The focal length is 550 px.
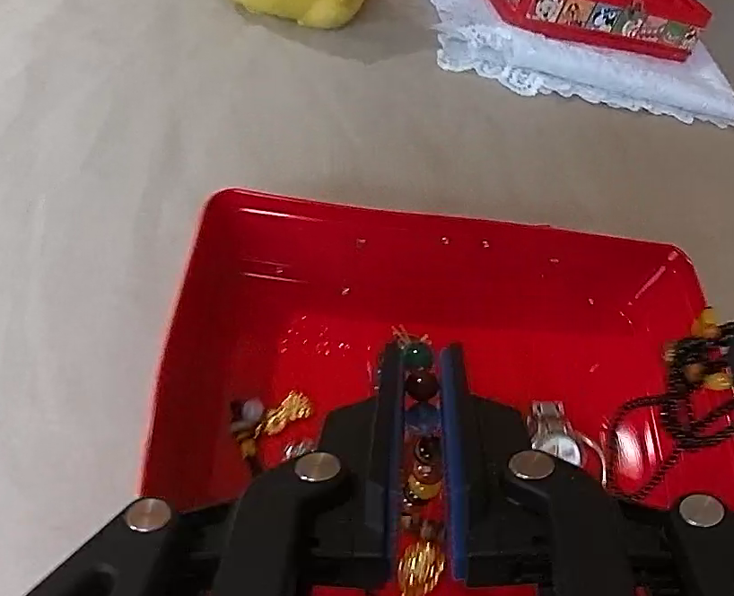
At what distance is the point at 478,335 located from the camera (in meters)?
0.300

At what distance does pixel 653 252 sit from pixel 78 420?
307 millimetres

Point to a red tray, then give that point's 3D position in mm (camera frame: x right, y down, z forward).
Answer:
(447,252), at (40, -23, 273)

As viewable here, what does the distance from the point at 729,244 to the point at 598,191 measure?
0.414 ft

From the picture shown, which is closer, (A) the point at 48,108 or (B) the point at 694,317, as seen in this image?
(B) the point at 694,317

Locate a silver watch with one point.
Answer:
(552, 429)

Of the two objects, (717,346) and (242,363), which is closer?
(717,346)

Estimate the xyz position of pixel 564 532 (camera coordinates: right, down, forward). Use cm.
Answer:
(2.5, 3.3, 6.6)

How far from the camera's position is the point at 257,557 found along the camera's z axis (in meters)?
0.064

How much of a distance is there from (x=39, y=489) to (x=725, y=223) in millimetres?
506

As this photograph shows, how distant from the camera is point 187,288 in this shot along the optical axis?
21.5cm

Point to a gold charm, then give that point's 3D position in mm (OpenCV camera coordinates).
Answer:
[282,414], at (-41, 56, 256)

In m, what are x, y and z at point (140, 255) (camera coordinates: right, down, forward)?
(-0.128, -0.020, 0.290)

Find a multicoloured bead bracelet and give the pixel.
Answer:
(421, 414)

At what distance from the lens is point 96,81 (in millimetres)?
358

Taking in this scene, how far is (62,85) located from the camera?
35.0cm

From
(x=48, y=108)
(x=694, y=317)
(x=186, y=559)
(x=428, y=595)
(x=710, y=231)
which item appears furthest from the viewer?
(x=710, y=231)

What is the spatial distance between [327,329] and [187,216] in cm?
10.7

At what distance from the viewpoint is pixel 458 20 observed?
1.449ft

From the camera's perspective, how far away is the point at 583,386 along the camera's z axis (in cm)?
29.1

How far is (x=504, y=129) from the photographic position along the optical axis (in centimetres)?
39.8
